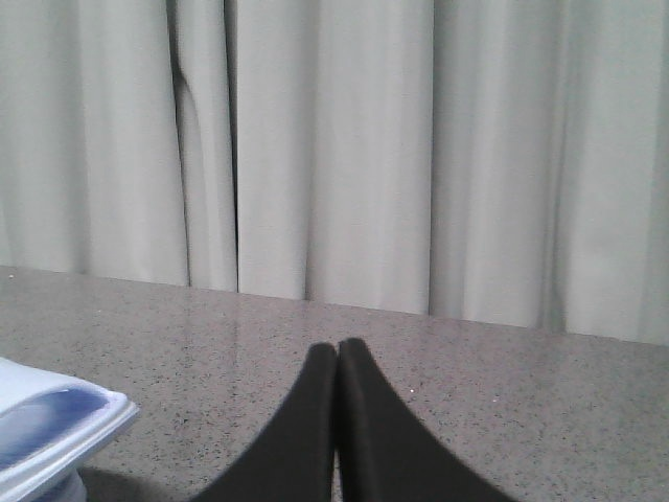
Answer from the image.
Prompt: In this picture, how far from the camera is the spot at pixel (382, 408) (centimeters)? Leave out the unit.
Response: 8.3

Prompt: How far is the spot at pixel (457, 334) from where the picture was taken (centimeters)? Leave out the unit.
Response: 60.6

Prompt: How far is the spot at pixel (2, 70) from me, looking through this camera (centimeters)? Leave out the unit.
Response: 71.2

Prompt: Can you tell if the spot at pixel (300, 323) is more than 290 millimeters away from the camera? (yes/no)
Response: yes

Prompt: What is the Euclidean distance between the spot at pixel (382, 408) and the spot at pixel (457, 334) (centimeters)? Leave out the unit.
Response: 54.6

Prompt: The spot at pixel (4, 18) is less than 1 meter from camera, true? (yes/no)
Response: yes

